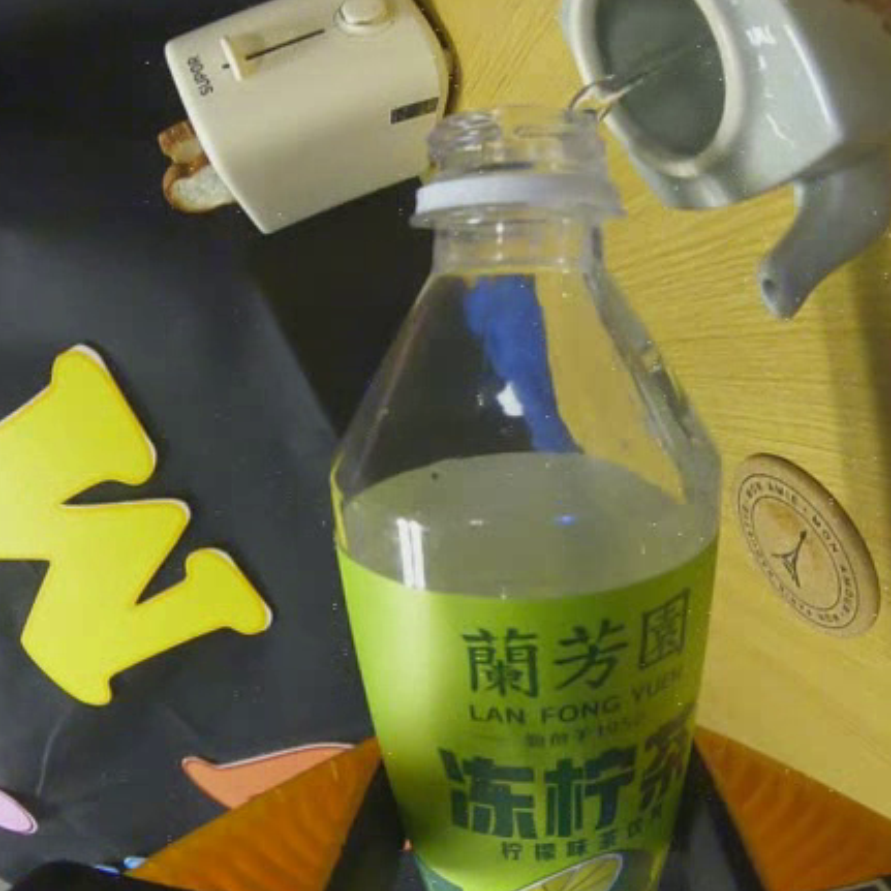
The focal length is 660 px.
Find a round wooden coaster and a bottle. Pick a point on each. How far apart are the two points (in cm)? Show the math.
Round wooden coaster: at (801, 534), depth ≈ 28.7 cm
Bottle: at (524, 457), depth ≈ 8.5 cm
Difference across the image ≈ 13.2 cm
Depth difference = 28.7 − 8.5 = 20.2 cm
Straight-line distance = √(difference across the image² + depth difference²) = √(13.2² + 20.2²) = 24.1 cm
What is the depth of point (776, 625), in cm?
36.4
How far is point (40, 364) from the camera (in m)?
0.472
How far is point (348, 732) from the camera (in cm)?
66.3
